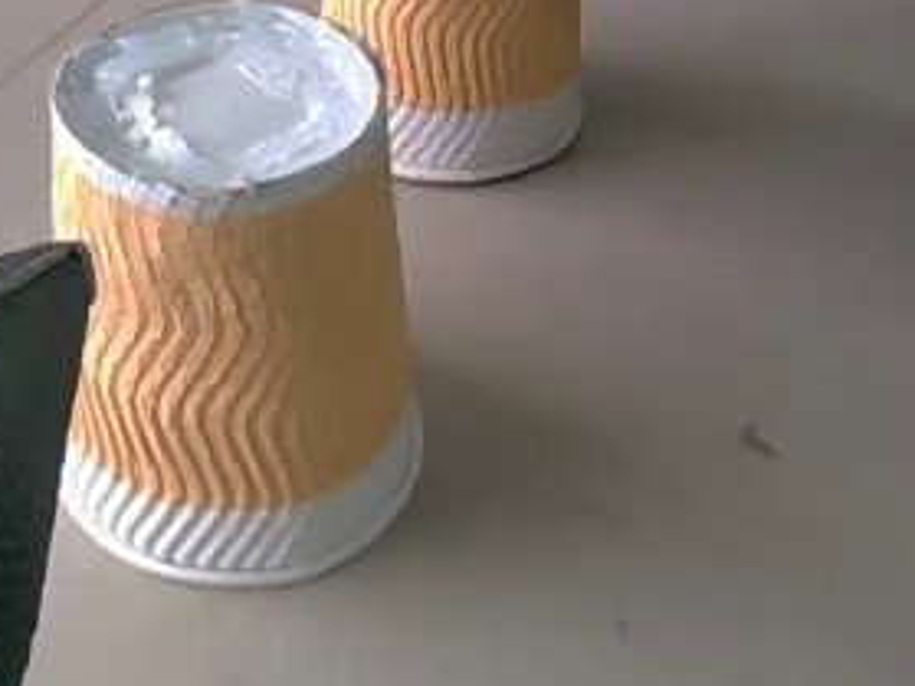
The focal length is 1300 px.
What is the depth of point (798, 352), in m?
0.280
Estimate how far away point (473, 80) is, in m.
0.299
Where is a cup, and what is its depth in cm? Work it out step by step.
Pixel: (244, 448)
Edge pixels: (225, 4), (245, 584)
Apparent span = sqrt((245 - 225)**2 + (584 - 4)**2) = 580 px
Physical span ~ 10.2 cm
Depth = focal length * physical span / apparent span = 1300 * 10.2 / 580 = 22.9 cm
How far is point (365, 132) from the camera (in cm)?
20.0
